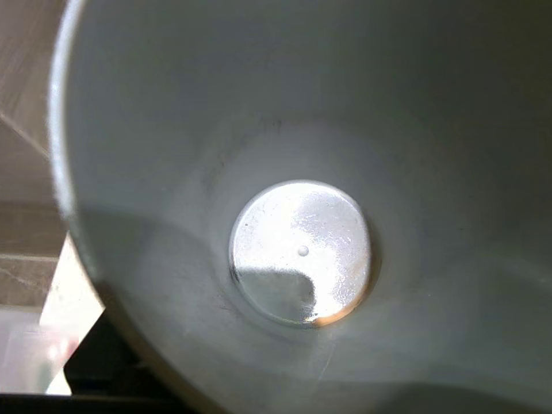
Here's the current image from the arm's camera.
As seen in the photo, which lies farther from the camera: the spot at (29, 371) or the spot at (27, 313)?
The spot at (27, 313).
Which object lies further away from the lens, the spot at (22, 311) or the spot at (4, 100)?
The spot at (22, 311).
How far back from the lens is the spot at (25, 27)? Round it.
About 24 centimetres.
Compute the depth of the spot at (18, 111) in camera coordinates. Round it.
About 24 centimetres.
